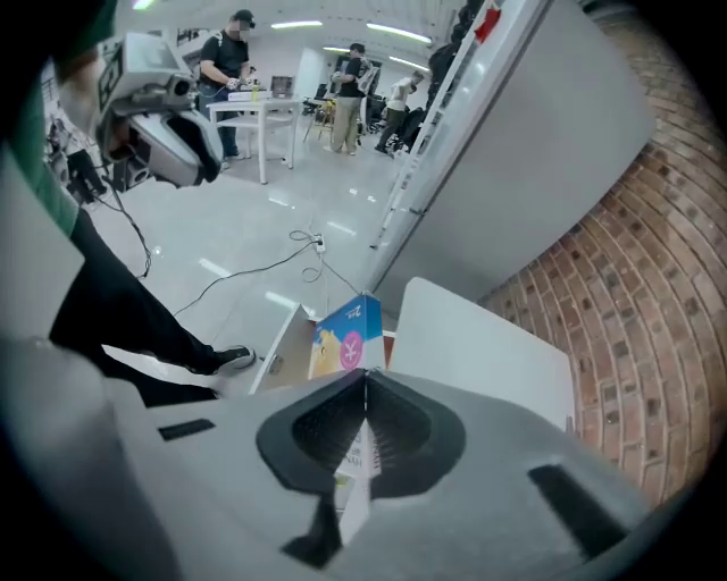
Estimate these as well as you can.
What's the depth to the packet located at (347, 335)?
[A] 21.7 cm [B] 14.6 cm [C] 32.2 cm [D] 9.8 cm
[B]
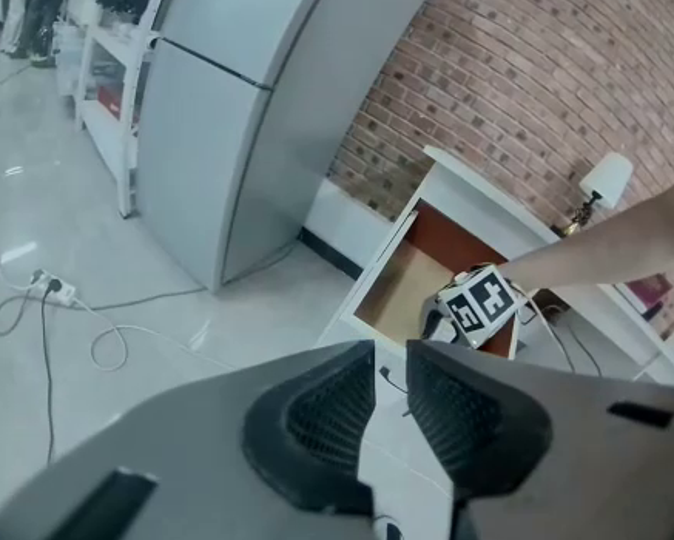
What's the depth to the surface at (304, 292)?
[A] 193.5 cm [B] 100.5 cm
[B]
